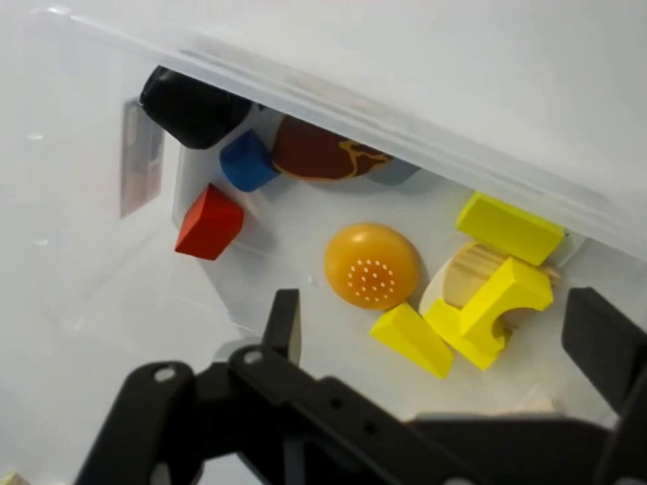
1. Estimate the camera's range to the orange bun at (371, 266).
35.1 centimetres from the camera.
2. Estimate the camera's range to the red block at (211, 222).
34.1 centimetres from the camera.
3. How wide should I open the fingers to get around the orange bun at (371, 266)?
Just about 7.2 centimetres.
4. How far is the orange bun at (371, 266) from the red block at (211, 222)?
That's roughly 11.5 centimetres.
